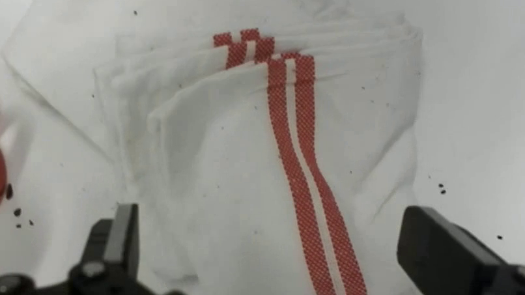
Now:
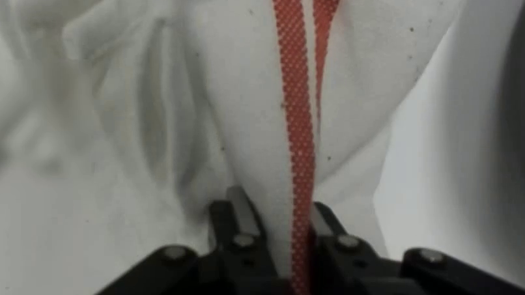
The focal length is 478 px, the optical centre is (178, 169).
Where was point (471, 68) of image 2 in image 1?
out of view
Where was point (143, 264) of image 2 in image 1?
on the gripper
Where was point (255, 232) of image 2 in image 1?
on the gripper
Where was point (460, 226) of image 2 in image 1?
out of view
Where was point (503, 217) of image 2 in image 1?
out of view
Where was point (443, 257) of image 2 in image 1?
on the gripper
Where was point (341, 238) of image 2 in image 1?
on the gripper
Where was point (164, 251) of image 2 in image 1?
on the gripper
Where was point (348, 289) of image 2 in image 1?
on the gripper
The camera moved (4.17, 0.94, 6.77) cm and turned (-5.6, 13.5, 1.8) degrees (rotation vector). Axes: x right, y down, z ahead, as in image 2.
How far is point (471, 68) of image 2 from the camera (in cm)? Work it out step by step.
Same point in image 1: out of view, so can't triangulate
Depth: about 25.1 cm
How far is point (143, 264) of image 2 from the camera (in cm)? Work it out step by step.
Same point in image 1: it moves with the camera, so can't triangulate
Depth: about 11.7 cm
